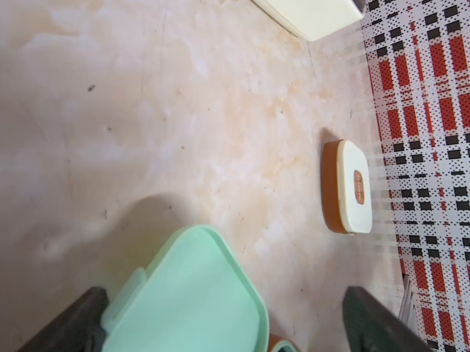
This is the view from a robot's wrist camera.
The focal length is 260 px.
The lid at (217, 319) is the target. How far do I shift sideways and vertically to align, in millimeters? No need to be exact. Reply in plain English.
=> Aligning the claw with the lid at (217, 319) in the gripper's own frame takes 3 mm to the left and 61 mm down.
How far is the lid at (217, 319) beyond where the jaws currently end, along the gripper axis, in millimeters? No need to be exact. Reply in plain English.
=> In the gripper's forward direction, the gap from the tips to the lid at (217, 319) measures 32 mm.
